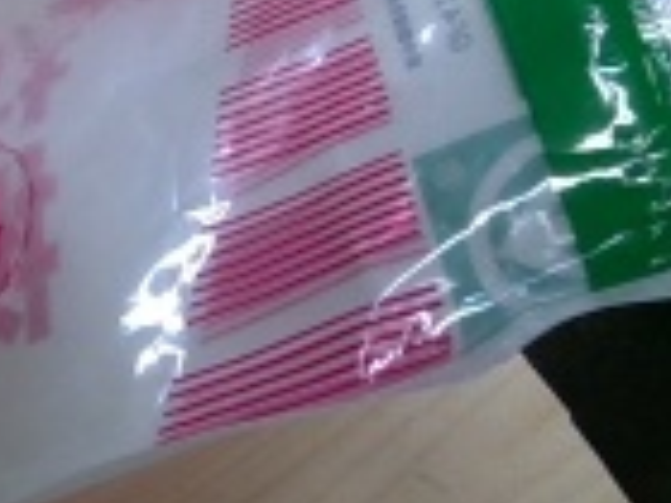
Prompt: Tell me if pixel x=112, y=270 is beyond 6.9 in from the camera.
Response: Nope.

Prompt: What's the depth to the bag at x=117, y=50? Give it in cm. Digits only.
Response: 11.4

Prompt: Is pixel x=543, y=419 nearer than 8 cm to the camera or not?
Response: Nope.

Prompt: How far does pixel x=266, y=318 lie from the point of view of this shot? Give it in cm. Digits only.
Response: 9.6

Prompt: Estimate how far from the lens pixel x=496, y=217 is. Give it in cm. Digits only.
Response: 9.0

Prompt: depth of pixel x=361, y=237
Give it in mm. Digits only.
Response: 94

